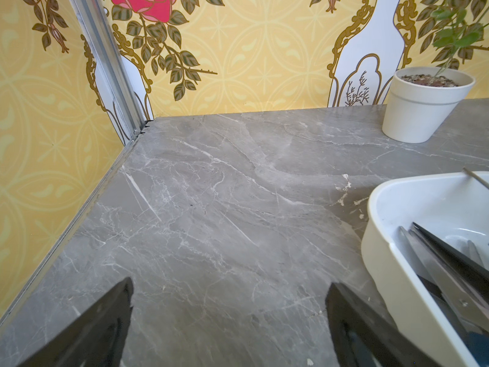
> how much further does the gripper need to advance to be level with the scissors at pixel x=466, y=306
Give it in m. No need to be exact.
~0.03 m.
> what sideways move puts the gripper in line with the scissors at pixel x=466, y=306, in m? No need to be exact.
Right 0.17 m.
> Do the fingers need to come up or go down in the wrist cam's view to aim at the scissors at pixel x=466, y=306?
Down.
